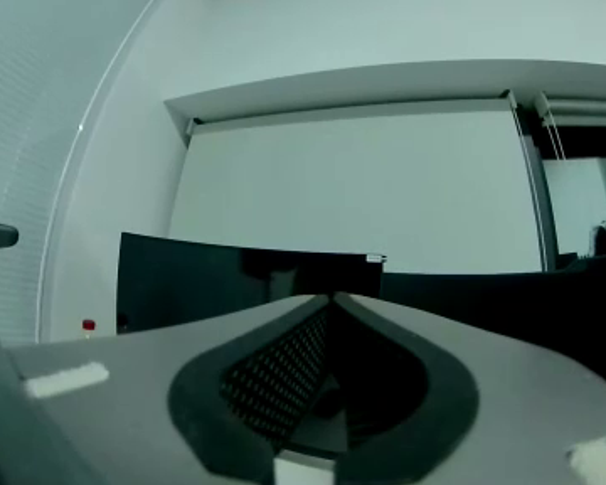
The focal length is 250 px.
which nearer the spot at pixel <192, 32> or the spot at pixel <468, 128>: spot at pixel <468, 128>
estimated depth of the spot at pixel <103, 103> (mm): 660
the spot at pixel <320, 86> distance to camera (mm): 722
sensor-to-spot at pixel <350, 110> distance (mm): 766
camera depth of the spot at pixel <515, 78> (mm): 514
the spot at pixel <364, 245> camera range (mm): 708
